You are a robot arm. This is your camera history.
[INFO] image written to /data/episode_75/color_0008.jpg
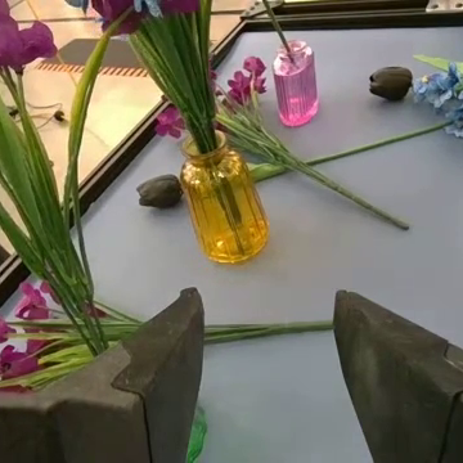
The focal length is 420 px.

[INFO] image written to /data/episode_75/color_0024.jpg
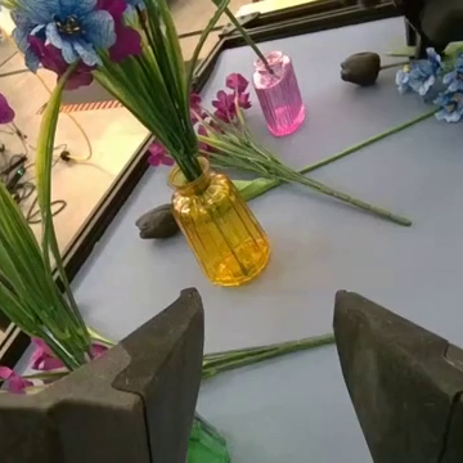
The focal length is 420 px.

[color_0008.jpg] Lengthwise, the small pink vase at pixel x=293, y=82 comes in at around 9.3 cm.
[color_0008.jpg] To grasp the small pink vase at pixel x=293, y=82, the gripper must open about 4.5 cm.
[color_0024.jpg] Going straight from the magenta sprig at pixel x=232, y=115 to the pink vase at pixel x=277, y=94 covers 7.8 cm.
